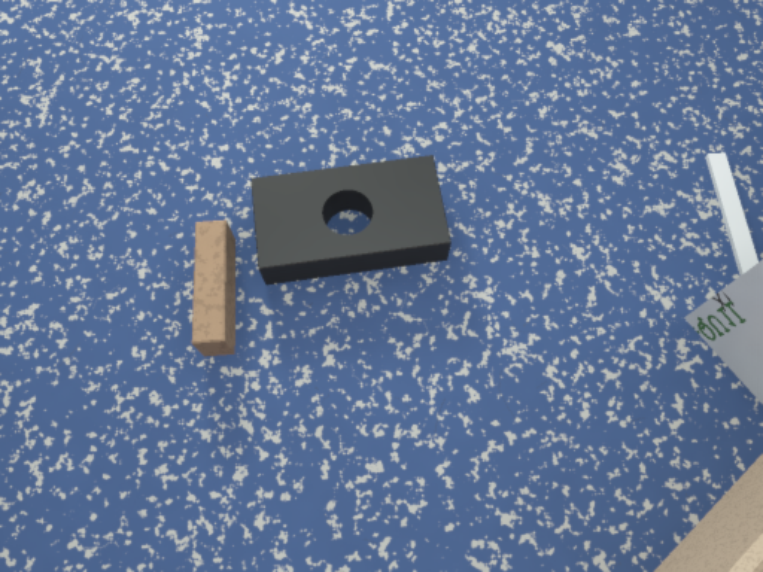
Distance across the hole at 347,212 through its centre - 2.6 cm
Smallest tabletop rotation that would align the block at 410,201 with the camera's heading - 82°
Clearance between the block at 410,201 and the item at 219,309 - 1.4 cm
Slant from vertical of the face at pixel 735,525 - 0°
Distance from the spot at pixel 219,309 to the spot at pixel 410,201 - 10.8 cm
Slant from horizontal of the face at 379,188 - 0°
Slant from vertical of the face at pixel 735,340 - 0°
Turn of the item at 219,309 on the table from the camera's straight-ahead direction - 4°
